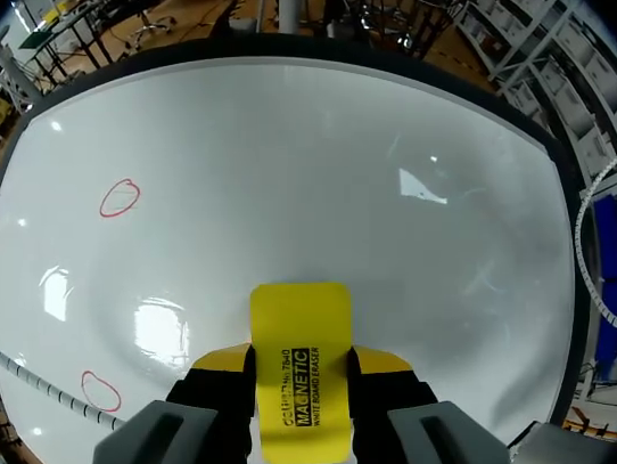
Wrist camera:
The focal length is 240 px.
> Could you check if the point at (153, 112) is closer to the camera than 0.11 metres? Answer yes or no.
No.
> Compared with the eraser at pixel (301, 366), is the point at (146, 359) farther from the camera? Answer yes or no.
Yes.
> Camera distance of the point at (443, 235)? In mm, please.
154 millimetres.
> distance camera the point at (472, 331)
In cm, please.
13.8 centimetres.
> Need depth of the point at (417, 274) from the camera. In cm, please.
14.6 centimetres.
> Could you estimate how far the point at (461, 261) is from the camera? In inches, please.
5.9 inches.
